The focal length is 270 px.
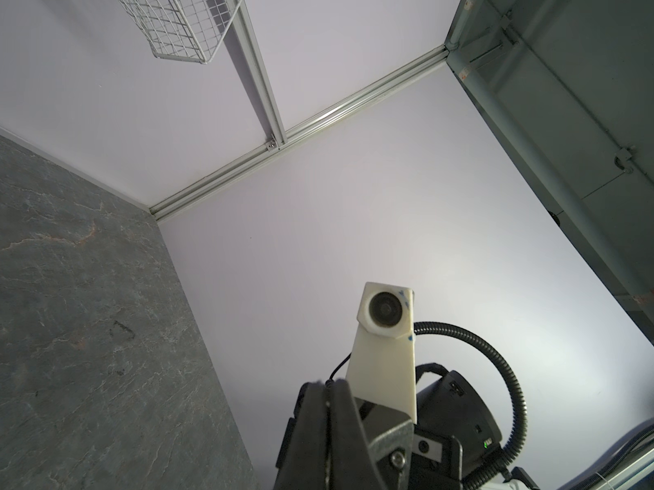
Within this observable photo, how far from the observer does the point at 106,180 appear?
0.569 metres

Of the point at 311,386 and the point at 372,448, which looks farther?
the point at 372,448

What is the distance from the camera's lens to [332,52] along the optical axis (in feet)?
2.032

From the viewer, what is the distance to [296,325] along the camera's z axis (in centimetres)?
70.5

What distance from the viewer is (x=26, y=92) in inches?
15.18

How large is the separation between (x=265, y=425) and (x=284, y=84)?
74.3cm

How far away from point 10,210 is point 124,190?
300mm

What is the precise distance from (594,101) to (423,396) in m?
3.046

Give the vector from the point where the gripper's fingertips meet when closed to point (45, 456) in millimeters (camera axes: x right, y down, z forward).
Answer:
(-264, 137, 163)

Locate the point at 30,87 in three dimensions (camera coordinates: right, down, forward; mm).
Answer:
(-424, -211, 383)

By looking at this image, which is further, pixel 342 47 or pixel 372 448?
pixel 342 47

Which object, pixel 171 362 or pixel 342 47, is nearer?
pixel 171 362

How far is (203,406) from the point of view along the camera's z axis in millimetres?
519

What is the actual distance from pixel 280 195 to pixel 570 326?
79.8 centimetres

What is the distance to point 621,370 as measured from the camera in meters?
0.665

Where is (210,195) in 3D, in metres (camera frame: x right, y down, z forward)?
(-0.330, -0.132, 0.772)

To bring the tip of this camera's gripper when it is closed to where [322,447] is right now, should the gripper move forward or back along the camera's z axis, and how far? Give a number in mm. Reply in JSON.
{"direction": "back", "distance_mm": 27}

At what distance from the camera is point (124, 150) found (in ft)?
1.806

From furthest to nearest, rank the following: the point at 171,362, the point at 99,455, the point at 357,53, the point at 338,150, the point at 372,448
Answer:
the point at 338,150, the point at 357,53, the point at 171,362, the point at 99,455, the point at 372,448

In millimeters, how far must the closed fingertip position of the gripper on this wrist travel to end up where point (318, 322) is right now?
626

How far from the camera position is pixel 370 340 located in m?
0.181

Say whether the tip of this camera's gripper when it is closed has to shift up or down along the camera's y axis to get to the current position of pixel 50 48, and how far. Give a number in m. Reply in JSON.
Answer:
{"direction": "up", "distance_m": 0.298}

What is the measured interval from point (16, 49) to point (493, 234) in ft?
3.131

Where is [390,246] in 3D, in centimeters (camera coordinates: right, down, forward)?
(16.8, 0.3, 74.2)

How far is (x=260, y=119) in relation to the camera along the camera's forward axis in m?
0.687

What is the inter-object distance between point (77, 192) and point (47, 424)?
0.362m

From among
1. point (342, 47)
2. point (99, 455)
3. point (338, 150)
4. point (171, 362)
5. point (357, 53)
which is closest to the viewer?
point (99, 455)
